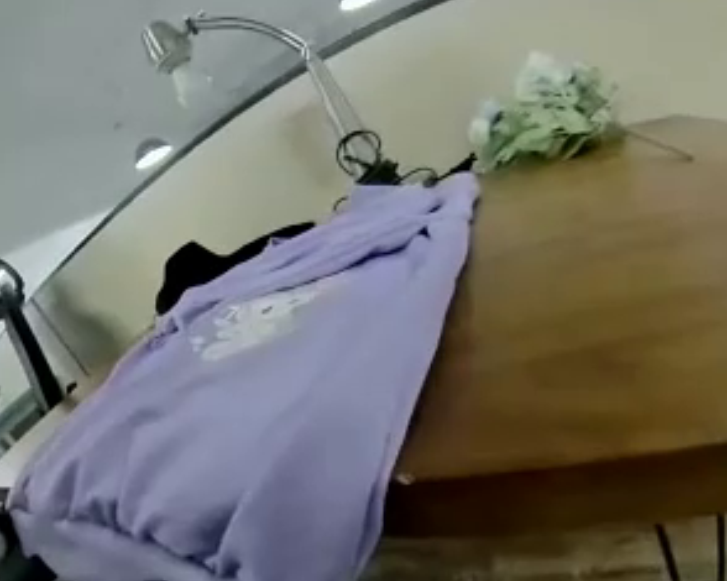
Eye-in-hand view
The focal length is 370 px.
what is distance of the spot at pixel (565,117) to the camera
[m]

Around 0.444m

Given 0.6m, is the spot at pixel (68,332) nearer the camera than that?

No

